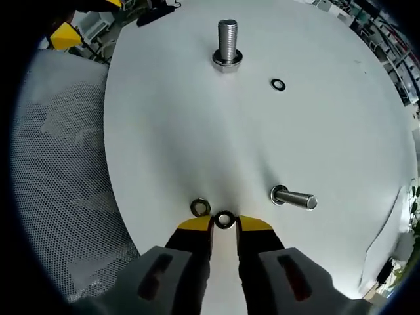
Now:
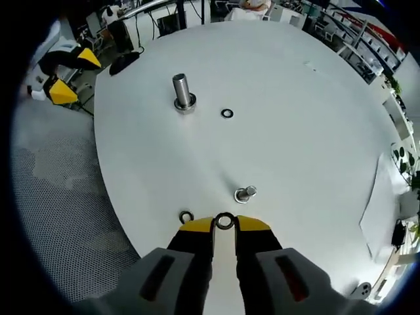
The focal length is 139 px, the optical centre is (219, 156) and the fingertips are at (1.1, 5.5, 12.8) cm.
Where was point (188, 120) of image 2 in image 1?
[227, 80]
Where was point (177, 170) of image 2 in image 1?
[200, 142]
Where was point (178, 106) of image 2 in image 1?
[217, 61]
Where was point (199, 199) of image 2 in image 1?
[223, 187]
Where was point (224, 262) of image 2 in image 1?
[224, 262]
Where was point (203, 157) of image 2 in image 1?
[240, 132]
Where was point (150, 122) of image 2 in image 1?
[177, 75]
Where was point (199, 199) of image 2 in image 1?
[223, 188]
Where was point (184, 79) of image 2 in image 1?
[235, 26]
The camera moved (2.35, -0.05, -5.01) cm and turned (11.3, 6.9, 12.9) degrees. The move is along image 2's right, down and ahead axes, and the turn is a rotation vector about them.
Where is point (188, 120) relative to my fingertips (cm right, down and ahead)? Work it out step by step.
Match in image 1: (227, 80)
Lens distortion: too large to triangulate
Depth ≈ 21.2 cm
Right of the camera ≈ -5.0 cm
Down from the camera ≈ -5.7 cm
Offset = (right, down, depth) - fingertips = (-5.0, -5.7, 21.2) - (1.1, 5.5, 12.8) = (-6.1, -11.2, 8.4) cm
Between the fingers? no
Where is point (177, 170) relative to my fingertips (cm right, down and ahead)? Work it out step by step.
Match in image 1: (200, 142)
Lens distortion: small
With the camera's turn undone = (200, 142) rotated by (-11.3, -6.9, -12.9) degrees = (183, 176)
Disparity in x = 183 - 177 = 6 px, too small to triangulate
Depth ≈ 18.4 cm
Right of the camera ≈ -5.8 cm
Down from the camera ≈ 1.9 cm
Offset = (right, down, depth) - fingertips = (-5.8, 1.9, 18.4) - (1.1, 5.5, 12.8) = (-6.9, -3.6, 5.6) cm
Between the fingers? no
